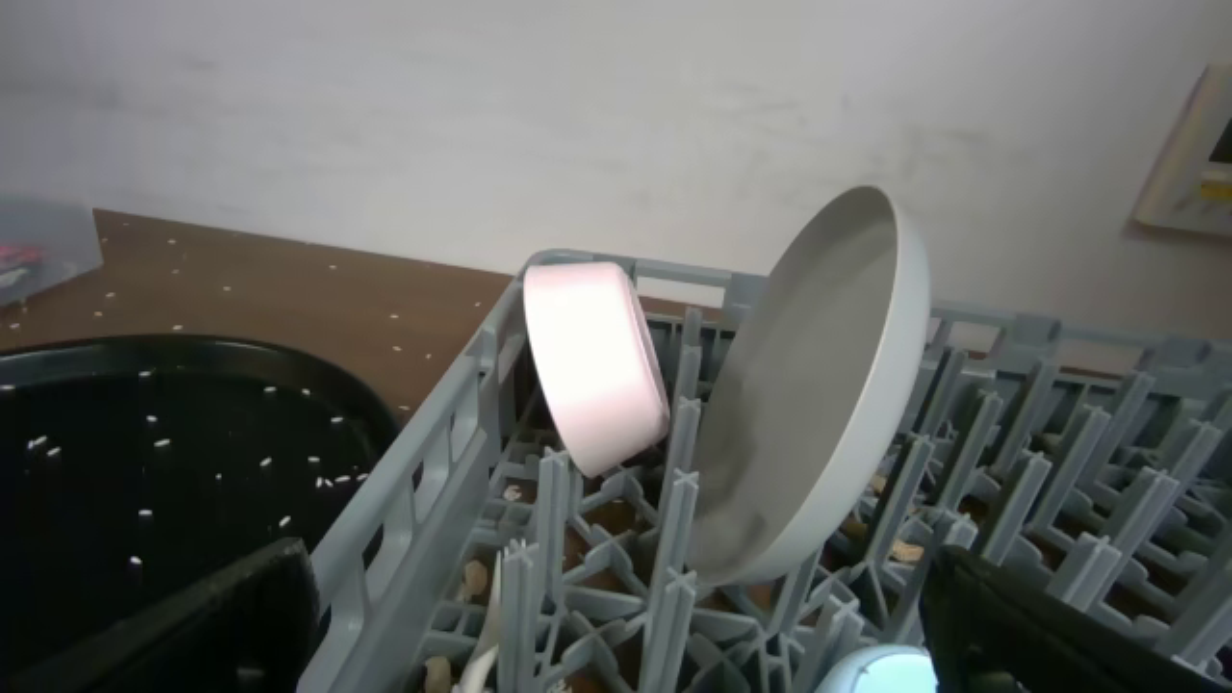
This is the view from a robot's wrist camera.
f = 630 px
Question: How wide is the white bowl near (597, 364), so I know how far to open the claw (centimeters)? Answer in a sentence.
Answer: The width of the white bowl near (597, 364) is 5.7 centimeters.

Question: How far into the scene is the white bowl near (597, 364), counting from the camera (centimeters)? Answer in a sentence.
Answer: Relative to the camera, the white bowl near (597, 364) sits at a depth of 29.0 centimeters.

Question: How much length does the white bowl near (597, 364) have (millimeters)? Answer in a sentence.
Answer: The physical length of the white bowl near (597, 364) comes to roughly 102 millimeters.

